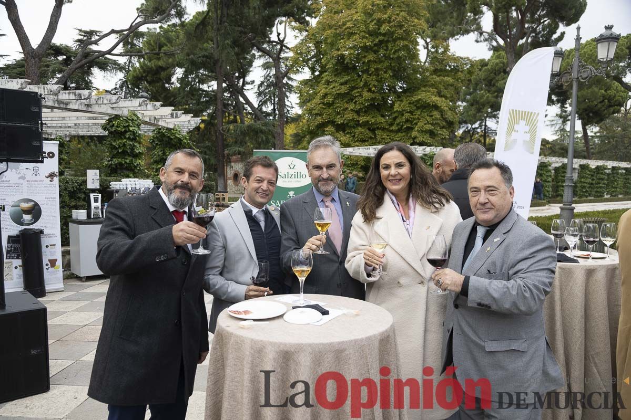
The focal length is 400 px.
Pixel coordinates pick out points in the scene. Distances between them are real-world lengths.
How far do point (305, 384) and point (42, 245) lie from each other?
6921mm

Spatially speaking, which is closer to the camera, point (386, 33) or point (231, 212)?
point (231, 212)

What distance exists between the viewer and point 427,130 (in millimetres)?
19969

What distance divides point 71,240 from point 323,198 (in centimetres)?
673

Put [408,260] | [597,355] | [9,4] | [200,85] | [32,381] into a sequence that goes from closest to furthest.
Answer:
[408,260] → [597,355] → [32,381] → [9,4] → [200,85]

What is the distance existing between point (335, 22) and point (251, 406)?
2158 centimetres

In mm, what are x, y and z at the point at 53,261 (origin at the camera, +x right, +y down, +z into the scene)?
(-4538, 889, 6930)

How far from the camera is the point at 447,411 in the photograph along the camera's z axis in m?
2.35

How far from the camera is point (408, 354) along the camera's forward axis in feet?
7.60

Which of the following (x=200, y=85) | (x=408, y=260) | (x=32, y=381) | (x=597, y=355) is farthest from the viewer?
(x=200, y=85)

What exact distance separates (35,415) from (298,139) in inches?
955

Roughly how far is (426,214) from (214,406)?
1.63 metres

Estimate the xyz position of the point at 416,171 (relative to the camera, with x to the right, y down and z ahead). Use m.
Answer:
(0.66, -0.25, 2.60)

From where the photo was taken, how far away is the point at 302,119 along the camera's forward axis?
22.7 metres

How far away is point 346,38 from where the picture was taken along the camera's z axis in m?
20.2

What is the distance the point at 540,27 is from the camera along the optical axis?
81.3 ft

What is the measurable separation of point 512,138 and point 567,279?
3476 mm

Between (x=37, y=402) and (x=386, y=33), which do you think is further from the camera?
(x=386, y=33)

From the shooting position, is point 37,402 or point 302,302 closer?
point 302,302

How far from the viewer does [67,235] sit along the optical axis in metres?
8.49

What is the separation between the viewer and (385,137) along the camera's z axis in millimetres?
20625

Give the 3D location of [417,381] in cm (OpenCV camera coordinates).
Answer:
(59, 99, 231)

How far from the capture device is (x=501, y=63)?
95.5 ft
